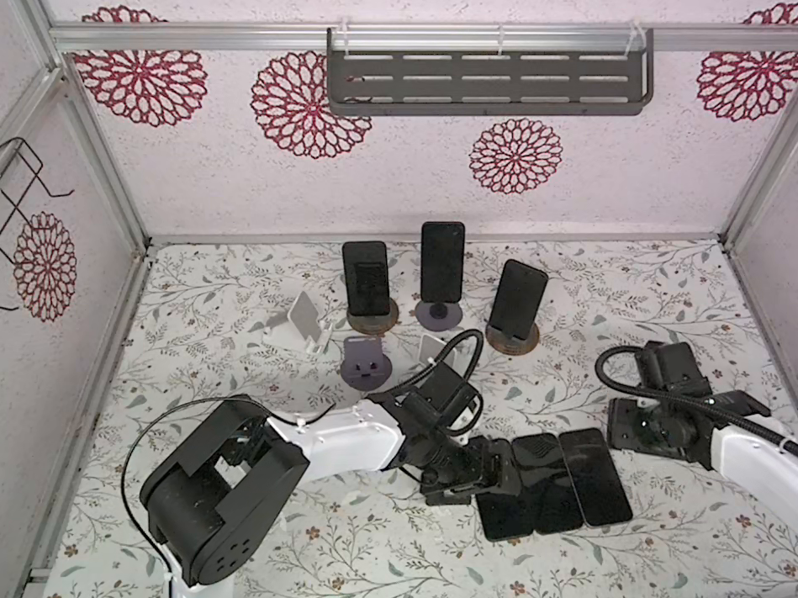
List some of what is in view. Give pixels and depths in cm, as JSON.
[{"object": "black phone", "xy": [443, 243], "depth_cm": 101.5}, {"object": "black phone", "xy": [366, 265], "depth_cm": 112.9}, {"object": "white stand", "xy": [303, 315], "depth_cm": 103.4}]
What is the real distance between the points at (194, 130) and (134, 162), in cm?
14.4
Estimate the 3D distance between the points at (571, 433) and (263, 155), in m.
0.72
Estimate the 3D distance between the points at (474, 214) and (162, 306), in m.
0.62
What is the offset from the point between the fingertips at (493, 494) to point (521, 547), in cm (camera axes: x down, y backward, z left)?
6.9, 1.2, -3.8
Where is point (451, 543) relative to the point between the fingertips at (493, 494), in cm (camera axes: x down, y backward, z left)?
6.3, 1.5, 6.0
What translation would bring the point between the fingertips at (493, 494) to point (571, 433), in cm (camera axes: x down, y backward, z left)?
-6.6, -9.4, -13.4
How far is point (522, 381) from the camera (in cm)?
103.9
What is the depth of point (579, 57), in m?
0.96
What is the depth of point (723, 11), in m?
0.94
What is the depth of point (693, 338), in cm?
109.5
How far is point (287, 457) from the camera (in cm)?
49.9
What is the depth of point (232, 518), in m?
0.48
